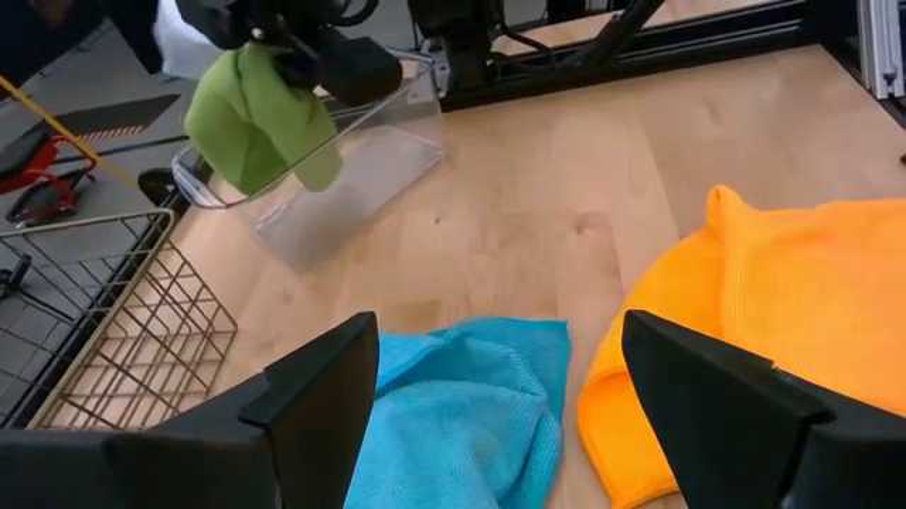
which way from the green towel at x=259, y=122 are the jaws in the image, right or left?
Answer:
right
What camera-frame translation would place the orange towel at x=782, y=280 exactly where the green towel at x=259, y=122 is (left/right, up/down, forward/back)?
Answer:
left: 33.7 cm, up: 12.0 cm, forward: 10.4 cm
